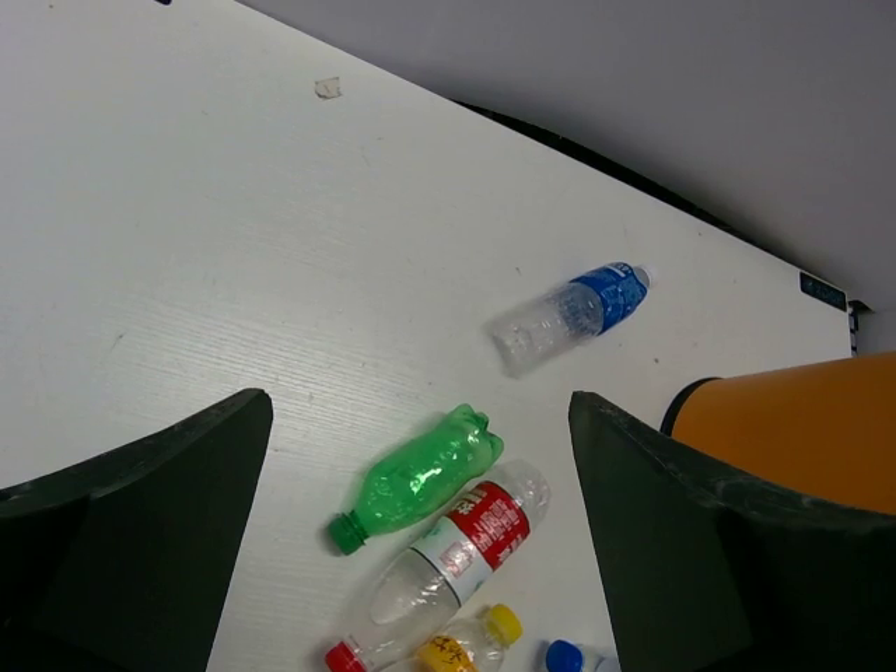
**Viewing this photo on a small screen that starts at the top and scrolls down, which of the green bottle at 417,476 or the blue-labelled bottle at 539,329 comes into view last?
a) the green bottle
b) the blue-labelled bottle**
a

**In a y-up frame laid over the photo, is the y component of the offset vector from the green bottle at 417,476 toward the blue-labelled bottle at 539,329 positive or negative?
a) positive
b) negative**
a

